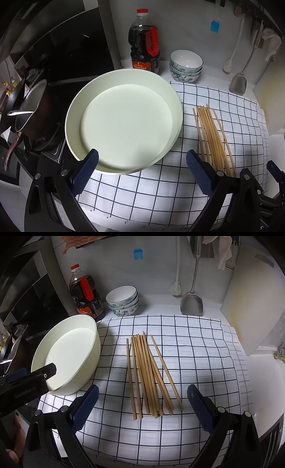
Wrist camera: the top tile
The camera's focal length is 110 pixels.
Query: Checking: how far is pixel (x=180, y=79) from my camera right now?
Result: 343 mm
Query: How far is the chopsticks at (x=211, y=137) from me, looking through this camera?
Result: 265 mm
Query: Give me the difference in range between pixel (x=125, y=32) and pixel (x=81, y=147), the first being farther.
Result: 65 mm
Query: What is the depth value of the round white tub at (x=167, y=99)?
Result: 296 mm
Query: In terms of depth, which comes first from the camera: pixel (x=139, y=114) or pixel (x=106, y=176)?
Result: pixel (x=106, y=176)
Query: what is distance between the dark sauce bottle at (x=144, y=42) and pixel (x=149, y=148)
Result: 292 mm
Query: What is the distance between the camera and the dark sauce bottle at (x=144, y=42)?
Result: 266 mm
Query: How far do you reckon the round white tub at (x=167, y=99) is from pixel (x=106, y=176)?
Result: 259 mm
